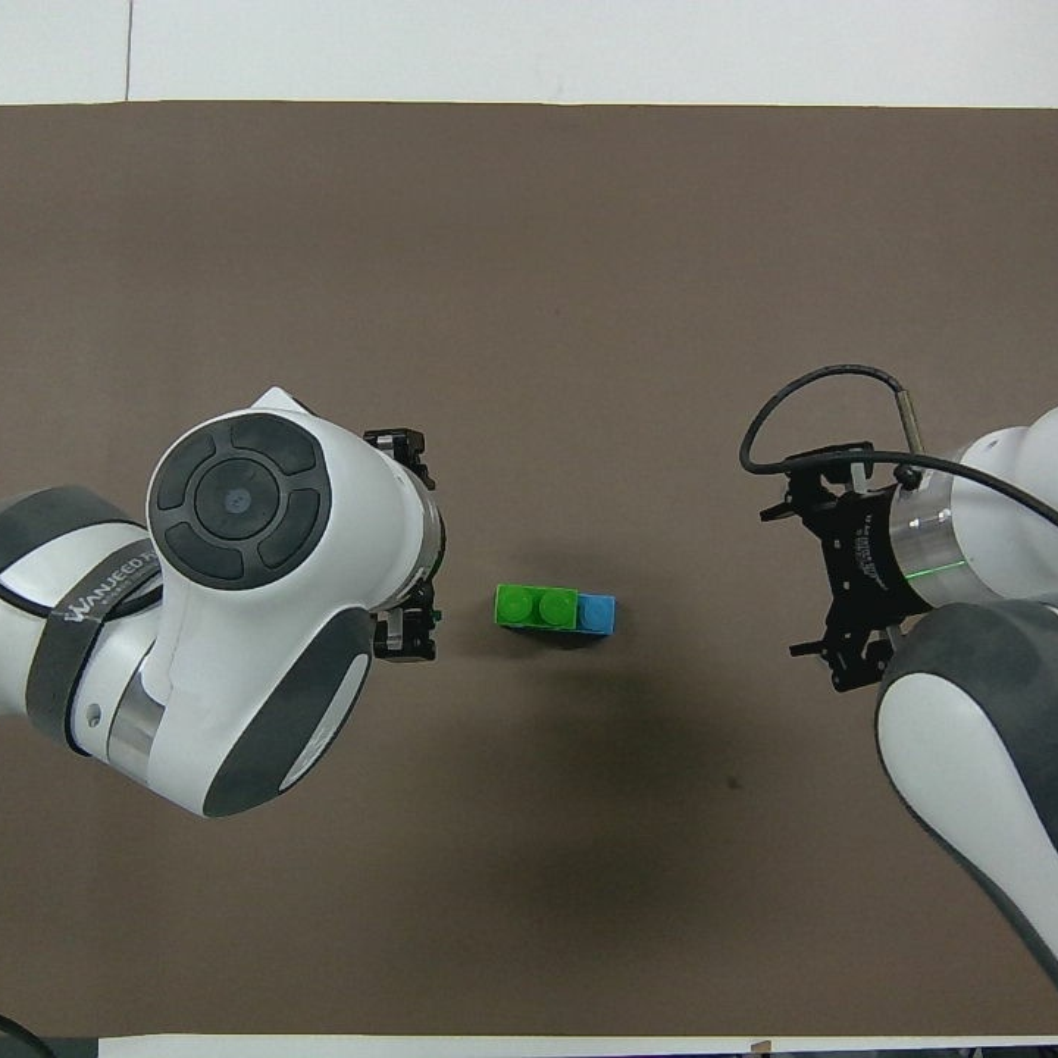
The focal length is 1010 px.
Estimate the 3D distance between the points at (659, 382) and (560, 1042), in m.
0.552
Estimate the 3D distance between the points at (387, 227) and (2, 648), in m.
0.578
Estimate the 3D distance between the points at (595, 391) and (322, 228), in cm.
28.3
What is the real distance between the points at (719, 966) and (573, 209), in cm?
65.2
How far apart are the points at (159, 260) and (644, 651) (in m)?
0.543
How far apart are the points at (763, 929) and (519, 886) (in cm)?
20.1
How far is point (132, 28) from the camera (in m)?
0.913
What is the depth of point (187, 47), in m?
0.908
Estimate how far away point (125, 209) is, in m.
0.887
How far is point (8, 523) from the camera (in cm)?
42.3
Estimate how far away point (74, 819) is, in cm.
81.7
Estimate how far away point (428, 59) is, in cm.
91.0
